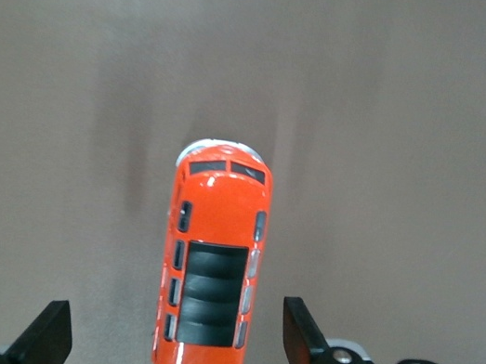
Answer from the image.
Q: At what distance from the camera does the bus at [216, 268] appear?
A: 153 mm.
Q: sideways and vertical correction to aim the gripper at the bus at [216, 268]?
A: Right 16 mm and up 21 mm.
